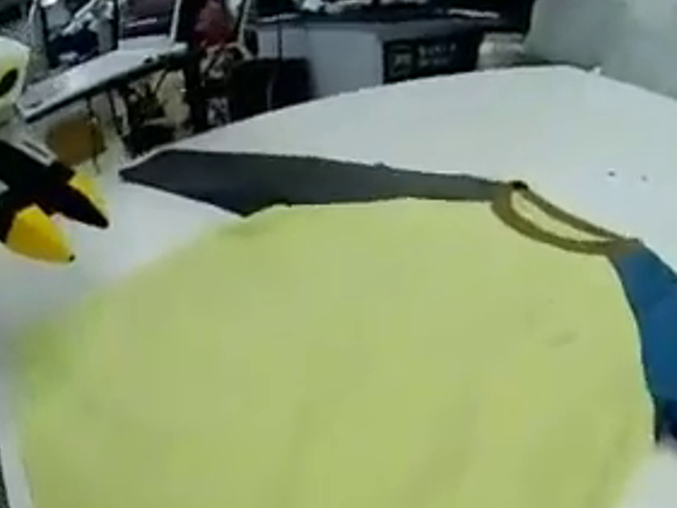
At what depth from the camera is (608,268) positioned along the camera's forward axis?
12.90 inches

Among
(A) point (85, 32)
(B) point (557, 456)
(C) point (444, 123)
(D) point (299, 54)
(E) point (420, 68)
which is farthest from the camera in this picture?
(A) point (85, 32)

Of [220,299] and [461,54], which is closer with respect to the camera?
[220,299]

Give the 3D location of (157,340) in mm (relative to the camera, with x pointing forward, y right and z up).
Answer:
(315, -119, -50)

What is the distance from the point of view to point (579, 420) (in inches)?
8.51

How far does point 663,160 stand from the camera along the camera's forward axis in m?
0.535

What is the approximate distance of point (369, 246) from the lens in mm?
375

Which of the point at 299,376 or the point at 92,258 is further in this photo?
the point at 92,258

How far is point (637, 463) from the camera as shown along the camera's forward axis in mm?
190

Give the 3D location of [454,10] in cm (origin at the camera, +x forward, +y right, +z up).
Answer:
(244.0, 52.9, 132.1)

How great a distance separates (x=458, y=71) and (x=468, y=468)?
243.3 cm

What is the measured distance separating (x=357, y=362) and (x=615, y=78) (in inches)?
43.99

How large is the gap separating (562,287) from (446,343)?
0.317 ft

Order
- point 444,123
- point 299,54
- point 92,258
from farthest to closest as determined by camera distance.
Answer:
point 299,54
point 444,123
point 92,258

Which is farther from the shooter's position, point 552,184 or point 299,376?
point 552,184

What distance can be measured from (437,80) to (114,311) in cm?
71.5

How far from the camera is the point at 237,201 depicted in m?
0.483

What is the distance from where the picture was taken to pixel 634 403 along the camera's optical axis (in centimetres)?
21.7

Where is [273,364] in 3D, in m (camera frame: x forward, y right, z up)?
(0.279, -0.037, -0.061)

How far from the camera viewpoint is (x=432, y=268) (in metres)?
0.343

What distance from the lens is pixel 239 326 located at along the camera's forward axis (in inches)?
12.35

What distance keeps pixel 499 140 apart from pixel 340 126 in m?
0.205

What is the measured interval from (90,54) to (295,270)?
4.386 metres
